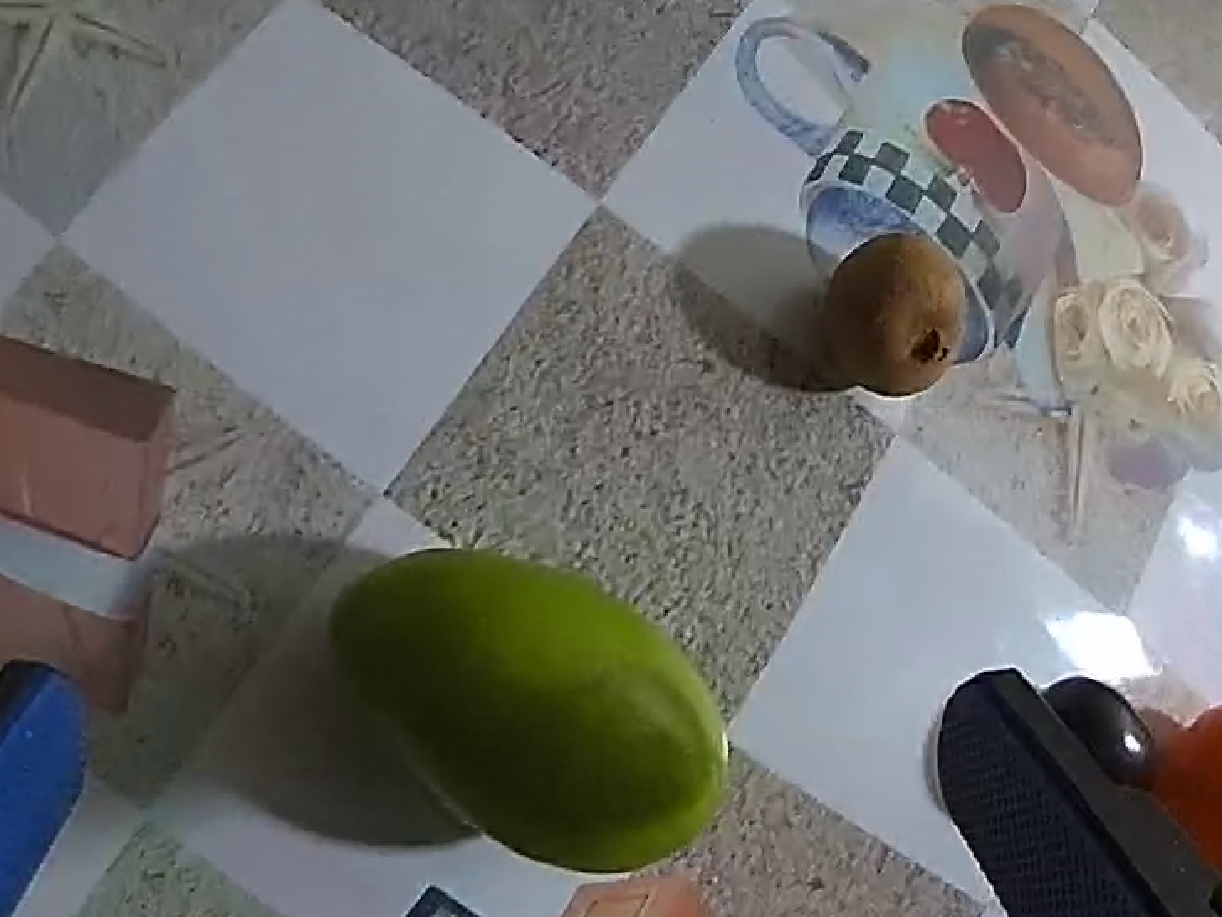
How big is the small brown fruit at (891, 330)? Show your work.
Physical span ≈ 2.6 cm
Edges: (888, 397), (897, 236)
Apparent span = √((897 − 888)² + (397 − 236)²) = 161 px
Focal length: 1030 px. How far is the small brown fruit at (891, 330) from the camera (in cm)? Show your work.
Depth = focal length × physical span / apparent span = 1030 × 2.6 / 161 = 16.6 cm
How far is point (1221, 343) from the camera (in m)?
0.192
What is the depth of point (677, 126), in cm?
17.8
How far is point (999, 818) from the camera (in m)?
0.091
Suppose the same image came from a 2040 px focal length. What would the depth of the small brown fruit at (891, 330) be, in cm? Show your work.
Depth = focal length × physical span / apparent span = 2040 × 2.6 / 161 = 32.9 cm
